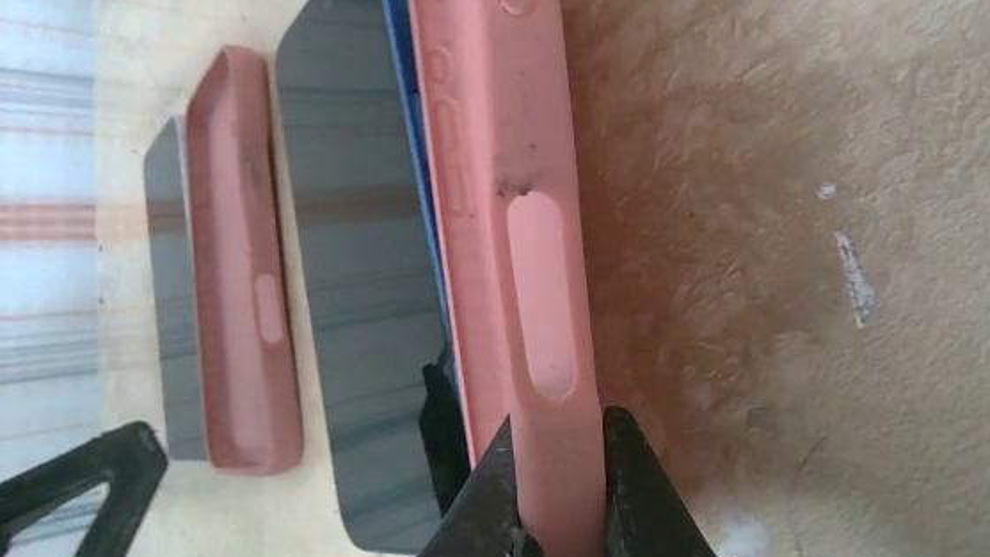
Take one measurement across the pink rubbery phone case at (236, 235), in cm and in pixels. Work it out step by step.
Real size ≈ 15.3 cm
Edges: (221, 51), (257, 475)
Apparent size = √((257 - 221)² + (475 - 51)²) = 426 px
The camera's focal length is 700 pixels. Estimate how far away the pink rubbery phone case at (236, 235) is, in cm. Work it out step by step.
Depth = focal length × real size / apparent size = 700 × 15.3 / 426 = 25.1 cm
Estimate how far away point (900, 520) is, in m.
0.09
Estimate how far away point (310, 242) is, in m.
0.21
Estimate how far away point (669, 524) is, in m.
0.07
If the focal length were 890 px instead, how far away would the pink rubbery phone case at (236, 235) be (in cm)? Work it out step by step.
Depth = focal length × real size / apparent size = 890 × 15.3 / 426 = 32.0 cm
